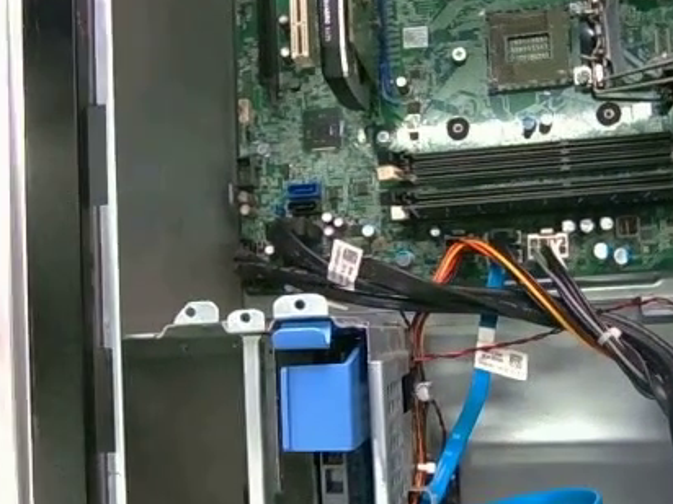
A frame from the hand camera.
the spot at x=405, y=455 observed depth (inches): 9.6
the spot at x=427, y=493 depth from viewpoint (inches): 10.0
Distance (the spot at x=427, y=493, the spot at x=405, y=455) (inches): 1.0
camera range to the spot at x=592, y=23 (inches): 12.7
